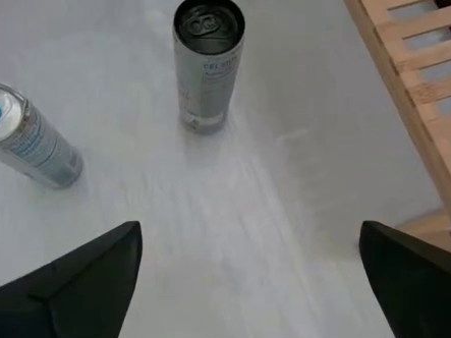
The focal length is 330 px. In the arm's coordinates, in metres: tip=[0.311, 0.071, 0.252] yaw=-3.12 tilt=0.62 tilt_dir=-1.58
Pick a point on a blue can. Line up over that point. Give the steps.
Blue can: at (16, 133)
Spot straight below the gripper: (227, 262)
Offset right in the picture ≈ -0.163 m
Offset up in the picture ≈ 0.089 m
Picture right, in the arm's axes = (cos(yaw), sin(yaw)) = (cos(-3.12), sin(-3.12)) = (-1.000, -0.022)
Picture up, in the arm's axes = (-sin(yaw), cos(yaw)) = (0.022, -1.000)
Move = offset right × picture right + offset up × picture up = -0.163 × (-1.000, -0.022) + 0.089 × (0.022, -1.000) = (0.165, -0.085) m
Target = tip + move = (0.311, 0.071) + (0.165, -0.085) = (0.476, -0.014) m
Length of the move = √(0.165² + (-0.085)²) = 0.186 m
Lined up to begin with (within 0.02 m)? 0.186 ≥ 0.02, so no
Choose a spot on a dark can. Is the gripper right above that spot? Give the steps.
Dark can: at (206, 63)
Spot straight below the gripper: (227, 262)
Offset right in the picture ≈ -0.022 m
Offset up in the picture ≈ 0.148 m
Picture right, in the arm's axes = (cos(yaw), sin(yaw)) = (cos(-3.12), sin(-3.12)) = (-1.000, -0.022)
Picture up, in the arm's axes = (-sin(yaw), cos(yaw)) = (0.022, -1.000)
Move = offset right × picture right + offset up × picture up = -0.022 × (-1.000, -0.022) + 0.148 × (0.022, -1.000) = (0.025, -0.148) m
Target = tip + move = (0.311, 0.071) + (0.025, -0.148) = (0.336, -0.077) m
Length of the move = √(0.025² + (-0.148)²) = 0.150 m
Lined up (within 0.02 m)? 0.150 ≥ 0.02, so no
